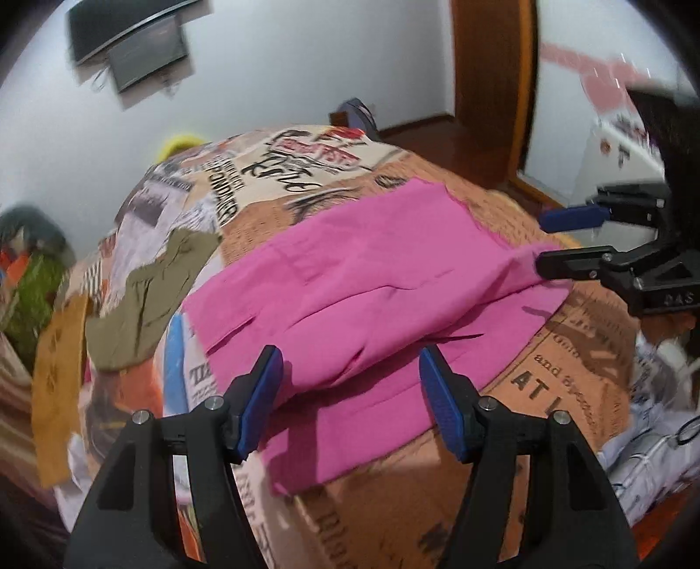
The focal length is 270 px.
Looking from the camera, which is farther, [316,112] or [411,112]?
[411,112]

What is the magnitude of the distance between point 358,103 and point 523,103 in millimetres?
973

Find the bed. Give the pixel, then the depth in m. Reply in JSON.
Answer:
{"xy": [546, 350], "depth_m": 0.139}

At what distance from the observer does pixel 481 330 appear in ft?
0.53

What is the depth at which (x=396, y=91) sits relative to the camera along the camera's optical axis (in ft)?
5.31

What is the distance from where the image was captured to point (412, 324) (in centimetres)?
14.6

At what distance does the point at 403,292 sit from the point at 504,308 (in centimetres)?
8.0

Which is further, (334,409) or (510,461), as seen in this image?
(334,409)

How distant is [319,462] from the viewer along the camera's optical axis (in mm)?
118

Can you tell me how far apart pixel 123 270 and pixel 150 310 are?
206 millimetres

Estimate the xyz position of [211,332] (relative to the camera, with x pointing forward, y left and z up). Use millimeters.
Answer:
(188, 109, -39)

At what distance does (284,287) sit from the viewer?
8.09 inches

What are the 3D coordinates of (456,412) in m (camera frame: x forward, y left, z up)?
(0.071, -0.033, -0.040)

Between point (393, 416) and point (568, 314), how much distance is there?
0.18 meters

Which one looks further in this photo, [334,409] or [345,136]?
[345,136]

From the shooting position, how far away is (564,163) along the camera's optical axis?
2.950ft

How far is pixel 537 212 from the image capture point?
110.3 cm

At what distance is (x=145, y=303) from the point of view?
363 millimetres
